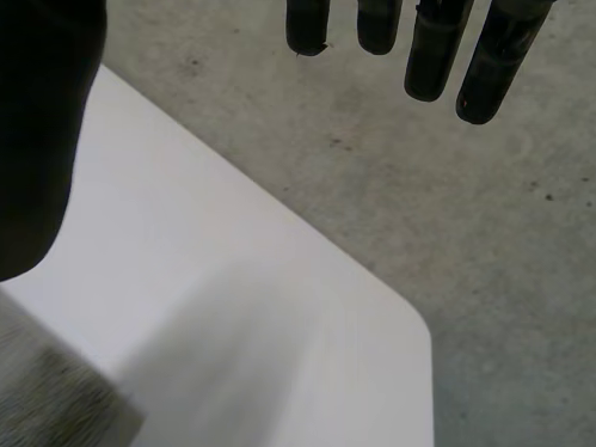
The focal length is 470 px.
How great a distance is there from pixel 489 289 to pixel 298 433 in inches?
13.93

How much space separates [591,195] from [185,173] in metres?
0.45

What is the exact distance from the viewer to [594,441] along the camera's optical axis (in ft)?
2.04

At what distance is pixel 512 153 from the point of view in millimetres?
527

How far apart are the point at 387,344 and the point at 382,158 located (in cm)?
21.6

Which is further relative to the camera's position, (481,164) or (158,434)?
(481,164)

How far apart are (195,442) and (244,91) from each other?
0.42m

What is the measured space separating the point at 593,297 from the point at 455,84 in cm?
29.8

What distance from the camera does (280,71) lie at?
561mm

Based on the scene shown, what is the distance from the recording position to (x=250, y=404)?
12.90 inches

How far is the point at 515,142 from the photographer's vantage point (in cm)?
52.3

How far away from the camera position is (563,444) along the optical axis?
24.93 inches

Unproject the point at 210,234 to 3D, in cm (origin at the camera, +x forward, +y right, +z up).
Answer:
(47.7, -8.9, -1.1)

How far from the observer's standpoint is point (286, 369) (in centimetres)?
37.6

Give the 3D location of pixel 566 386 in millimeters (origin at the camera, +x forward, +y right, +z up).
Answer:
(604, 341, -207)

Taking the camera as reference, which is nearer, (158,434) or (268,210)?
(158,434)

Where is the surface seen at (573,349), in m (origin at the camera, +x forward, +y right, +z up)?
(0.585, 0.340, -0.155)

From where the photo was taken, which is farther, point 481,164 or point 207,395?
point 481,164

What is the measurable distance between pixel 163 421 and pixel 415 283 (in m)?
0.41

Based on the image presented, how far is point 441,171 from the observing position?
1.823 ft

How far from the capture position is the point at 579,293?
561mm
